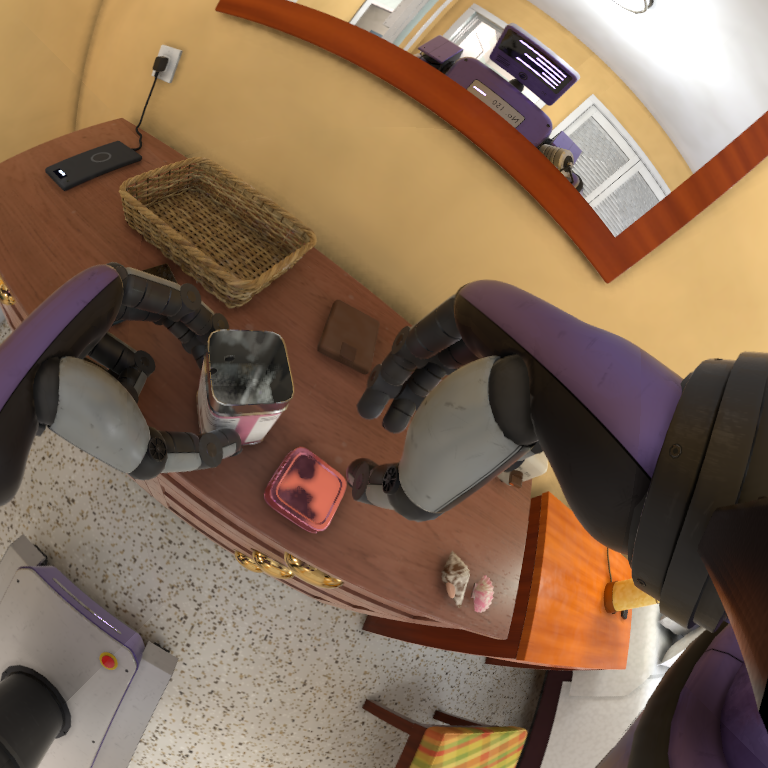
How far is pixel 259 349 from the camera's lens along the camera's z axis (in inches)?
12.20

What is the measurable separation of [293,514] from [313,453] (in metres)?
0.076

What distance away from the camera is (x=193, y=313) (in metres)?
0.257

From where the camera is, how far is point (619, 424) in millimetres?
75

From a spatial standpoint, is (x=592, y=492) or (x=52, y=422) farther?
(x=52, y=422)

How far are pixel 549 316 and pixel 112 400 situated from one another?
22.8 centimetres

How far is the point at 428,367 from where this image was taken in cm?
29.7

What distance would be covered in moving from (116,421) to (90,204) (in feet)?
1.591

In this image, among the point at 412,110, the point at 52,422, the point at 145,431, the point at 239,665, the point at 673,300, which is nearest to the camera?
the point at 52,422

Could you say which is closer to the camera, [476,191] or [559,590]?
[476,191]

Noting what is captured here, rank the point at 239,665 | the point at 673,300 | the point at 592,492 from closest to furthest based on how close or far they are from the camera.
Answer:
the point at 592,492 < the point at 673,300 < the point at 239,665

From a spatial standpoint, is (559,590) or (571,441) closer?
(571,441)

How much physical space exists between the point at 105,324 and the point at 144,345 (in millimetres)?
177

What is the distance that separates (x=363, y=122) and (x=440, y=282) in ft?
1.034

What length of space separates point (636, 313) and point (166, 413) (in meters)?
0.720

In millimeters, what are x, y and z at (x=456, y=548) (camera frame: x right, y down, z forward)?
(105, 239, 428)

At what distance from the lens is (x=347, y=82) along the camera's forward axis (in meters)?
0.362

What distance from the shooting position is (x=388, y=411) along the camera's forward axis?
0.313 meters

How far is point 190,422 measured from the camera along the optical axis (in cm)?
31.2

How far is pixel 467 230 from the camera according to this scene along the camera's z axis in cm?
48.5

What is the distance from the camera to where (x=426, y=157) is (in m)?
0.423

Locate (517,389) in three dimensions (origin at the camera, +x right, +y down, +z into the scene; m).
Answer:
(0.051, 0.002, 0.118)

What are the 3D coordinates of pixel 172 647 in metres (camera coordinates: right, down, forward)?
(-0.646, 0.805, 0.618)
